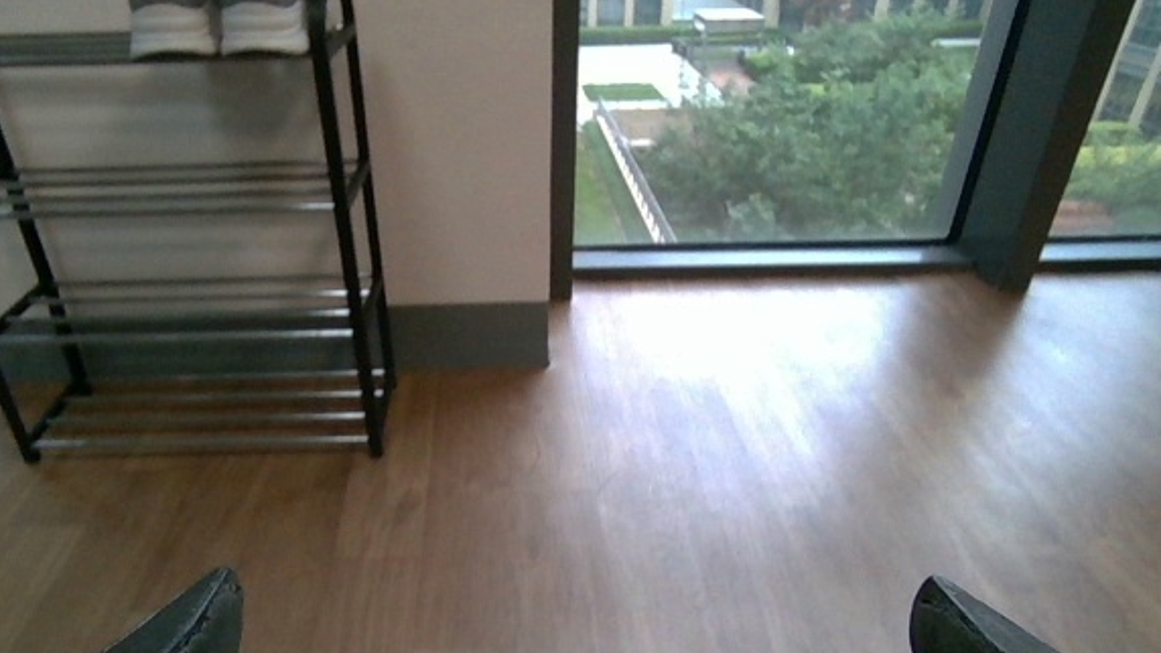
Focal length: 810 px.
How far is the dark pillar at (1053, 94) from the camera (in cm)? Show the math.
Real size ≈ 14.4 cm
Endpoints: (1008, 77), (1093, 109)
Apparent size = √((1093 - 1008)² + (109 - 77)²) = 91 px
Depth = focal length × real size / apparent size = 810 × 14.4 / 91 = 128.2 cm
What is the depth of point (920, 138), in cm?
143.0
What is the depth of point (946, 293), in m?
1.447
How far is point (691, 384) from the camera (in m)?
1.174
